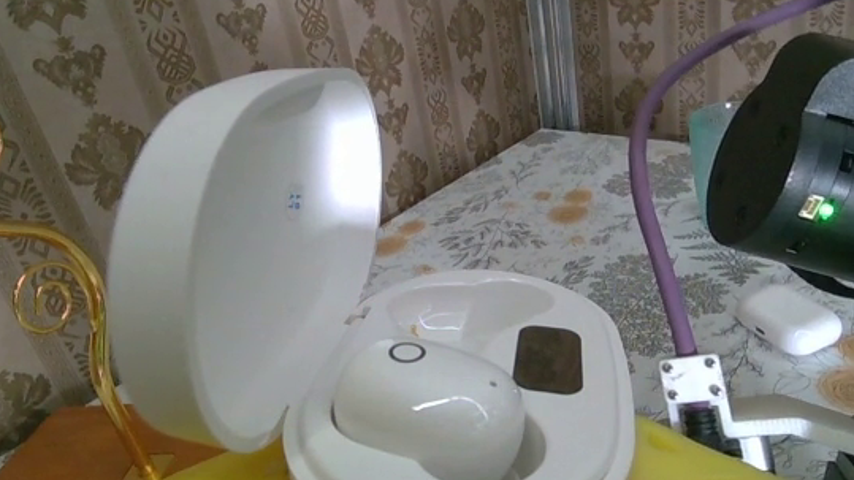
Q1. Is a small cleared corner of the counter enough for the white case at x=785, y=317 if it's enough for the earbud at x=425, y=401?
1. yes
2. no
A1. 2. no

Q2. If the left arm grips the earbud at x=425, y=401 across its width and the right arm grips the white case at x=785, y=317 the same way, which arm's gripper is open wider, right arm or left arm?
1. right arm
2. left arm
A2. 1. right arm

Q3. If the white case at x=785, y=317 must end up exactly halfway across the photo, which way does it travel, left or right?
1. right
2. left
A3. 2. left

